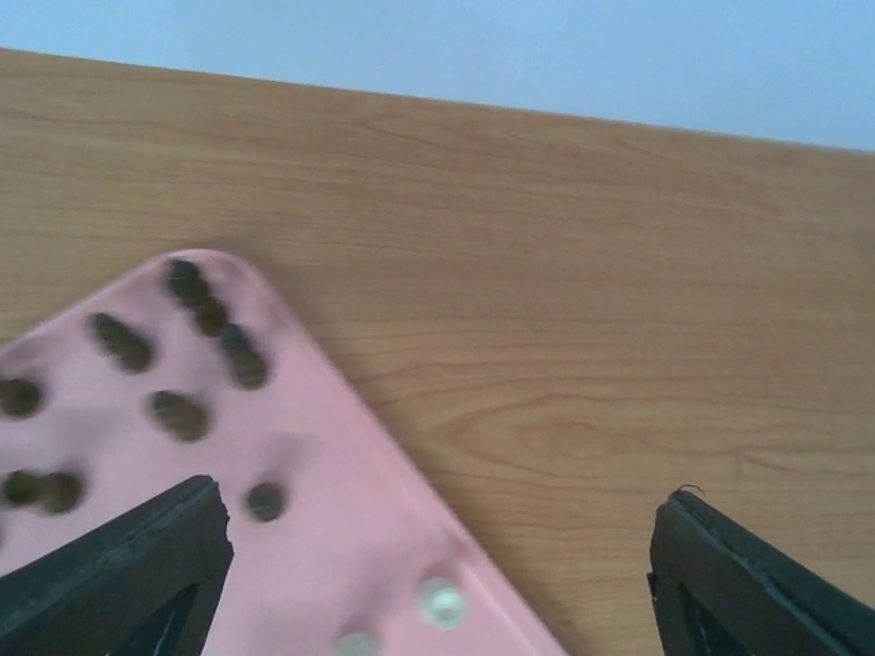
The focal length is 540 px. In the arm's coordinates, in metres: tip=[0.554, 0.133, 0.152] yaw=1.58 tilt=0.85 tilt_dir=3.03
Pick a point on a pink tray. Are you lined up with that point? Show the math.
Pink tray: at (362, 536)
Spot straight below the gripper: (399, 534)
Gap right in the picture ≈ -0.015 m
Gap up in the picture ≈ -0.002 m
Picture right, in the arm's axes = (cos(yaw), sin(yaw)) = (cos(1.58), sin(1.58)) = (-0.009, 1.000)
Picture up, in the arm's axes = (-sin(yaw), cos(yaw)) = (-1.000, -0.009)
Move = gap right × picture right + gap up × picture up = -0.015 × (-0.009, 1.000) + (-0.002) × (-1.000, -0.009) = (0.002, -0.015) m
Goal = tip + move = (0.554, 0.133) + (0.002, -0.015) = (0.556, 0.118) m
Distance to move = √(0.002² + (-0.015)²) = 0.015 m
Lined up (within 0.02 m)? 0.015 < 0.02, so yes
